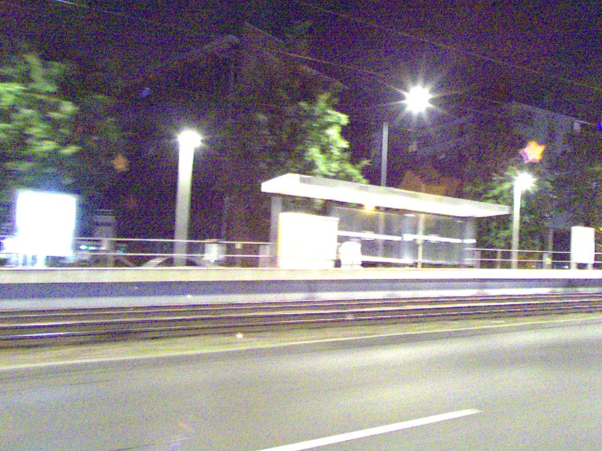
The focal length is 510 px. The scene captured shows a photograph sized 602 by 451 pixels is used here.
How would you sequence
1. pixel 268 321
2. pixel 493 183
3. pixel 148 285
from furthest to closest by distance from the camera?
pixel 493 183 > pixel 148 285 > pixel 268 321

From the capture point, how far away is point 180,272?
15.2 meters

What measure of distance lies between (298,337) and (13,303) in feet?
32.4

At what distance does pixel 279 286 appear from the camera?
57.4ft

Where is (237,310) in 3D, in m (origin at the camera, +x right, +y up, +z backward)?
(-1.56, -2.03, -12.66)

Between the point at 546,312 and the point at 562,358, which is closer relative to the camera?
the point at 562,358

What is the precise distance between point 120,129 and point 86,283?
13.0 meters

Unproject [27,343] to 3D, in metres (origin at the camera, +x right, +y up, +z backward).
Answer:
(-4.33, -1.81, -8.12)

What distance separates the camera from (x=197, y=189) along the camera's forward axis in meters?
50.6

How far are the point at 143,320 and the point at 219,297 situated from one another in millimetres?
5964

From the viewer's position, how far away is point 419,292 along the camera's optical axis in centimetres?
1864

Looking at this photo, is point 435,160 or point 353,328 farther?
point 435,160

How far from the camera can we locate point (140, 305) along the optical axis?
13897 mm

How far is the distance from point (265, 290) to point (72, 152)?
16.5 meters

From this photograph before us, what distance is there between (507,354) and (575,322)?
454 cm

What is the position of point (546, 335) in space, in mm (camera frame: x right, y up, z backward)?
(4281, -1853, -8866)

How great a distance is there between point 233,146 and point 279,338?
2206 cm

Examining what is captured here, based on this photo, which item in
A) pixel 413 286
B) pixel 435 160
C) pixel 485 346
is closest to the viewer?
pixel 485 346

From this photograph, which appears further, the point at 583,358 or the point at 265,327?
the point at 265,327

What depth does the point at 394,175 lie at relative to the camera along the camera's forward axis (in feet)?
261

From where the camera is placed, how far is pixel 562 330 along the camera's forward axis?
9.60 m

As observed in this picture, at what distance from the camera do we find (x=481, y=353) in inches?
288

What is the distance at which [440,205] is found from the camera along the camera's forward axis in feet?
73.2
